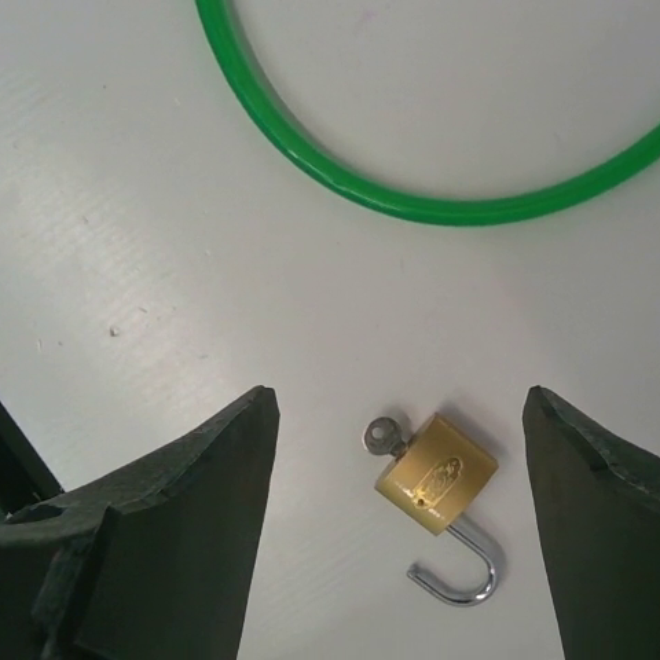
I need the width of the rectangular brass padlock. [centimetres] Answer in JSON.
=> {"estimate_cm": 4.0}
